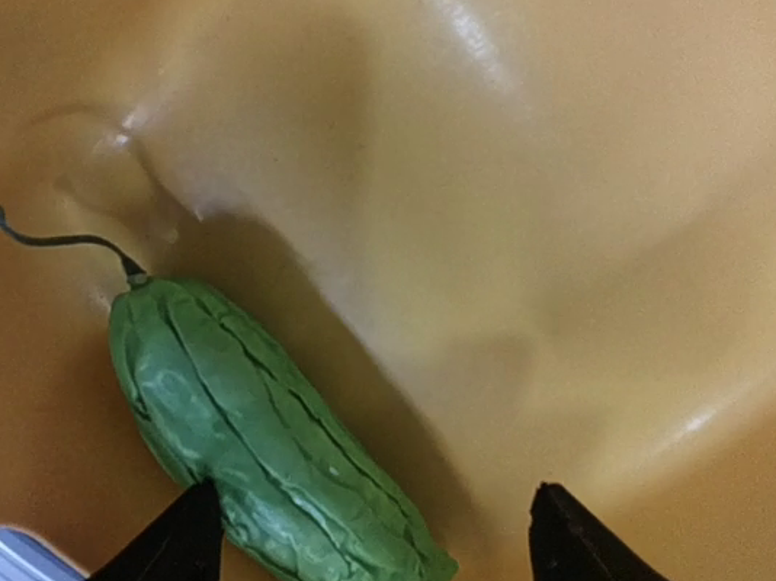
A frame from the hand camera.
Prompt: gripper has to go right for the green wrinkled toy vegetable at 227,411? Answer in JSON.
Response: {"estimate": false}

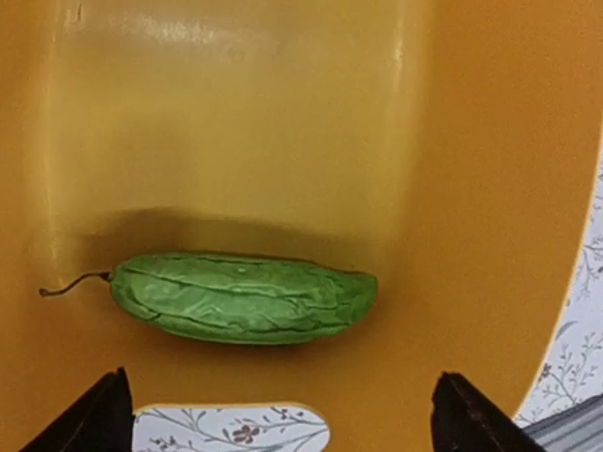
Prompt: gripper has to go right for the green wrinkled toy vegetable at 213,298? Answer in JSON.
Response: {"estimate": false}

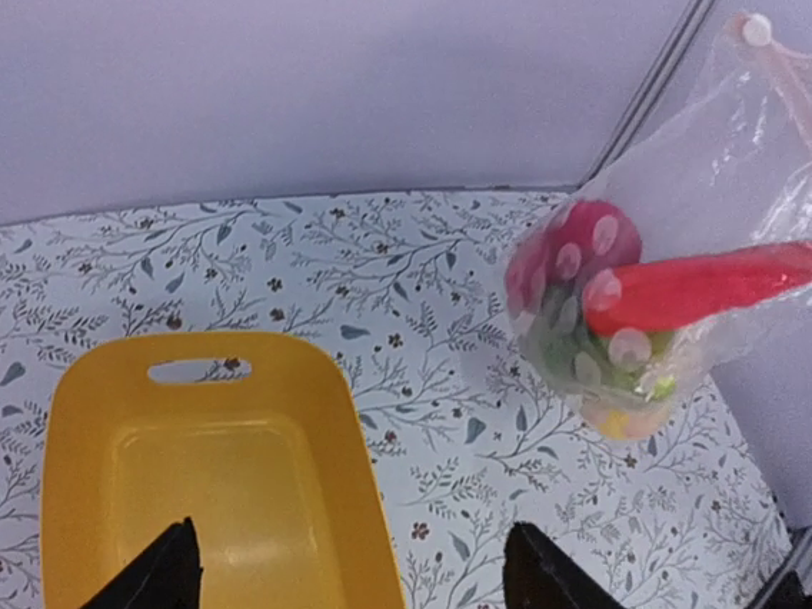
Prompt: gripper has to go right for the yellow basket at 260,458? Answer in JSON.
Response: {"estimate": false}

